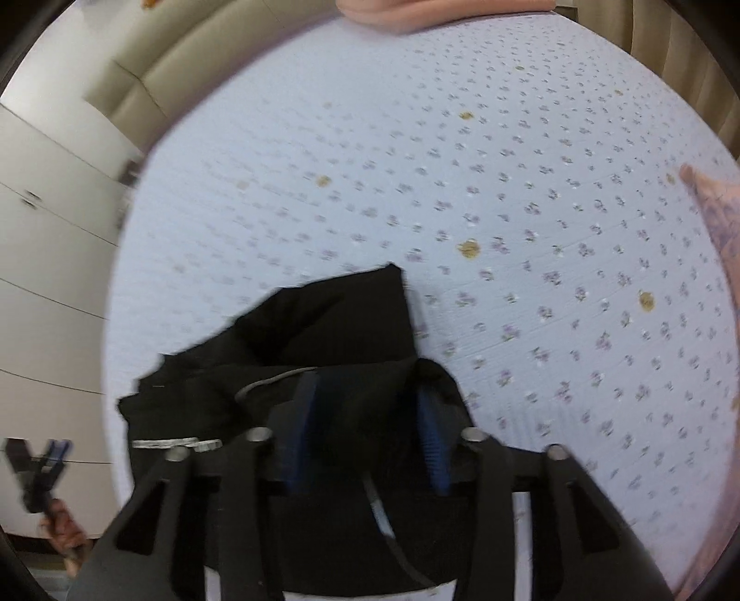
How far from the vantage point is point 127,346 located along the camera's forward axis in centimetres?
42.7

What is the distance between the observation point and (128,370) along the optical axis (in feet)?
1.335

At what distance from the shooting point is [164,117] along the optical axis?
2.794 ft
